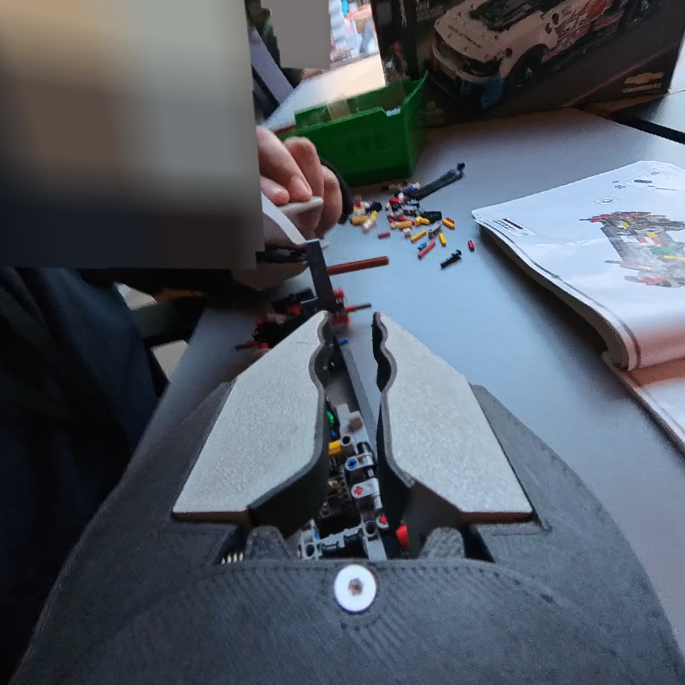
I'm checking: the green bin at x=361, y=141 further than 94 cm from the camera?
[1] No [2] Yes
[1] No
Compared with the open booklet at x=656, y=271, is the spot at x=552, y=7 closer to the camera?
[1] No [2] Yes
[1] No
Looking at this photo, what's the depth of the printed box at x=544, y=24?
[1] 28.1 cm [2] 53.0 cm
[2] 53.0 cm
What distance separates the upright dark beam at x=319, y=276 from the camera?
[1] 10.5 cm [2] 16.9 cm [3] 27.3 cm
[2] 16.9 cm
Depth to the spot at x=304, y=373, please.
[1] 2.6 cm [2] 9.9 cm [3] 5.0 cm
[2] 9.9 cm
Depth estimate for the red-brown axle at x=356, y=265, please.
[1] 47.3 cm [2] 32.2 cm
[2] 32.2 cm
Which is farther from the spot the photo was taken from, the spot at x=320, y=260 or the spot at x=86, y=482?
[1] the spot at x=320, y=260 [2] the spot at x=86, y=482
[2] the spot at x=86, y=482
